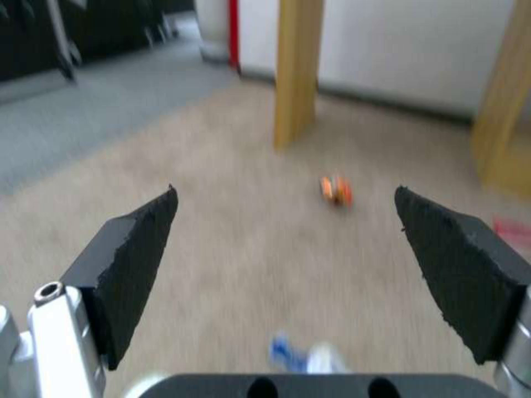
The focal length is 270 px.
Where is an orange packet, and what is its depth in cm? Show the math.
Pixel: (336, 190)
Edge pixels: (322, 191), (351, 191)
Span in the image = 351 − 322 = 29 px
True span ≈ 7.9 cm
Distance from the camera = focal length × true span ÷ span in the image = 270 × 7.9 ÷ 29 = 73.6 cm
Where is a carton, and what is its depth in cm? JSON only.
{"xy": [301, 356], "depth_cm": 43.1}
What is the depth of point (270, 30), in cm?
146.3
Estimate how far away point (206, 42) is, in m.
1.864
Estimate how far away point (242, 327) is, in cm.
47.8
